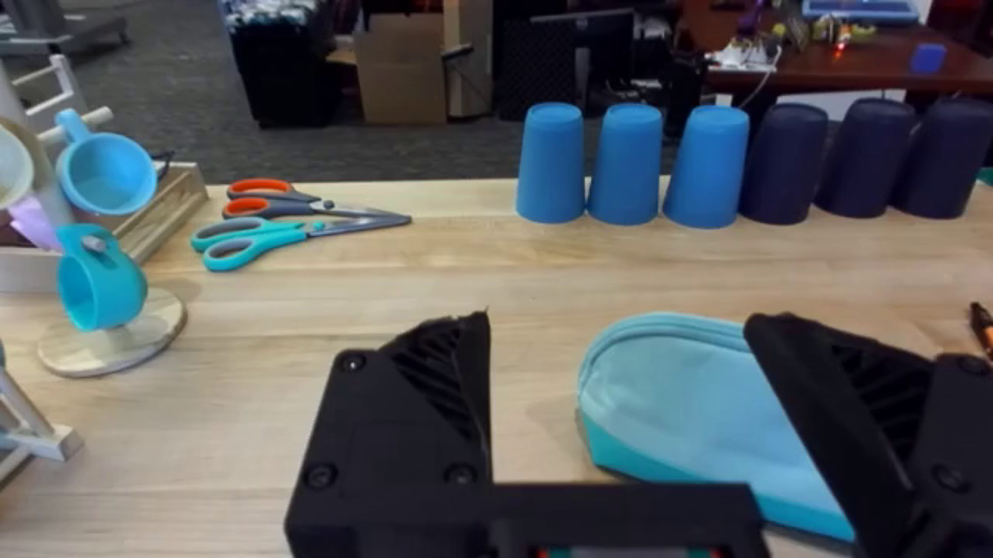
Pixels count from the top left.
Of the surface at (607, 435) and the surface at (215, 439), the surface at (607, 435) is higher.
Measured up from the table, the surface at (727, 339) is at 0.09 meters.
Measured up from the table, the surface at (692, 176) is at 0.05 meters.
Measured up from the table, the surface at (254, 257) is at 0.00 meters.
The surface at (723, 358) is 0.09 meters above the table.
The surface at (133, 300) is 0.06 meters above the table.
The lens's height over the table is 0.30 meters.
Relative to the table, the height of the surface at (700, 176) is 0.05 meters.
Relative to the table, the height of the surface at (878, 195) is 0.02 meters.
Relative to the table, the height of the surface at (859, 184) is 0.04 meters.
